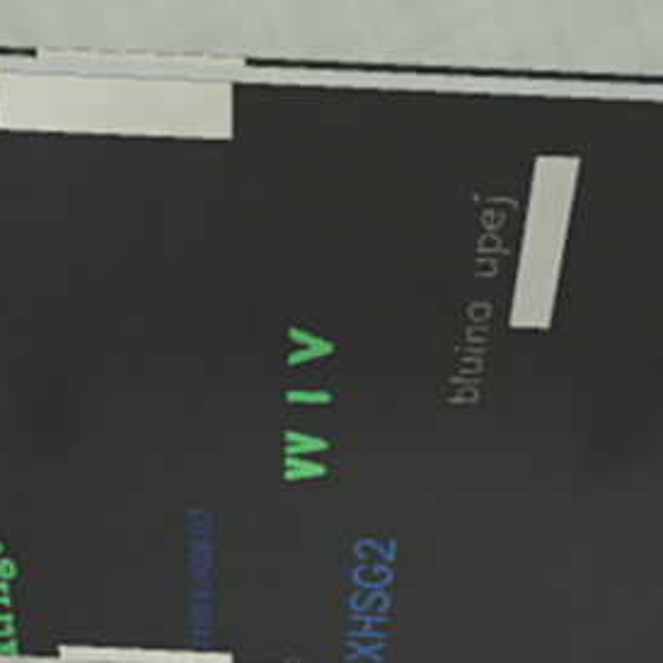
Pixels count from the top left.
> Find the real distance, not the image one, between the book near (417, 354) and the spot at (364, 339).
Approximately 0.01 m.
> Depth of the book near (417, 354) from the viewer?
Approximately 0.16 m.
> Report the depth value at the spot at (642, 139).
Approximately 0.14 m.
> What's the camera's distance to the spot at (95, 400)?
Approximately 0.16 m.
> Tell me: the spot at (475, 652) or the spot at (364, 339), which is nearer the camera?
The spot at (364, 339).
